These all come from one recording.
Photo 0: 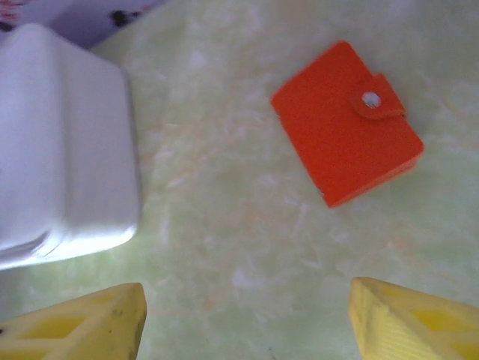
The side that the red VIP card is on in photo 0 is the right.
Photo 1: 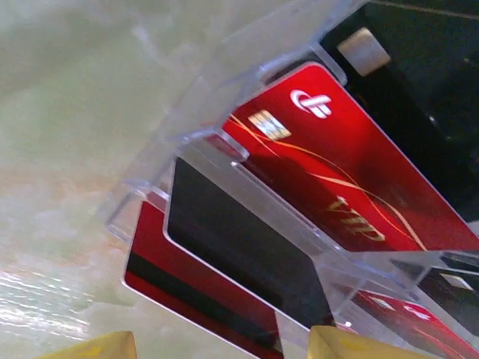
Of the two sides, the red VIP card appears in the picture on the left.
